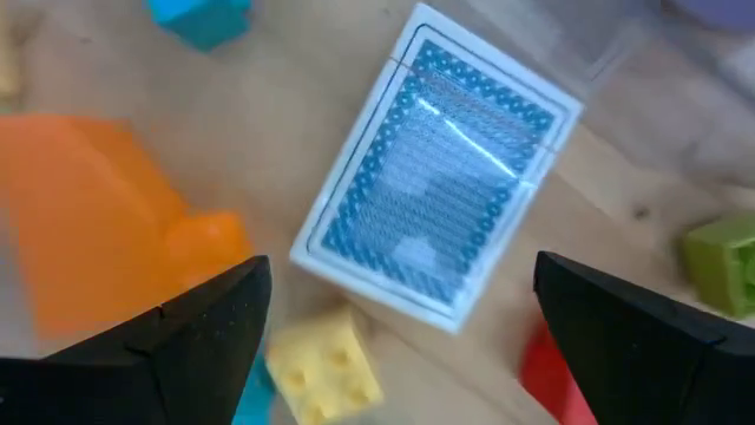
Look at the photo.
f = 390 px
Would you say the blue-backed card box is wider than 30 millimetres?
yes
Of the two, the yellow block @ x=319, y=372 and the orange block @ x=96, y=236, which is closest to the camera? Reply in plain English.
That would be the orange block.
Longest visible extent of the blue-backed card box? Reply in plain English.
About 96 millimetres.
